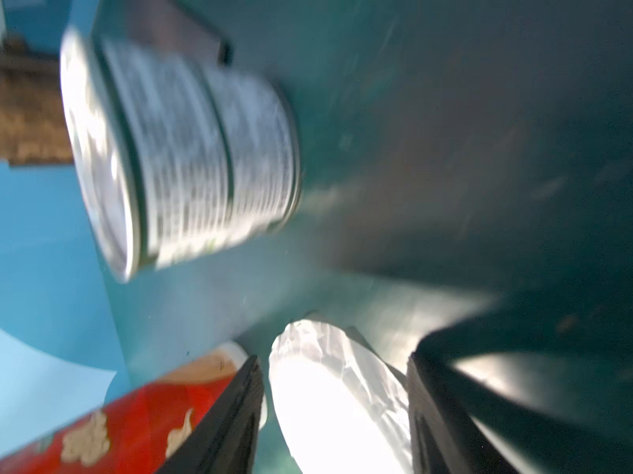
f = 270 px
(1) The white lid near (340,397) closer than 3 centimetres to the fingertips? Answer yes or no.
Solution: yes
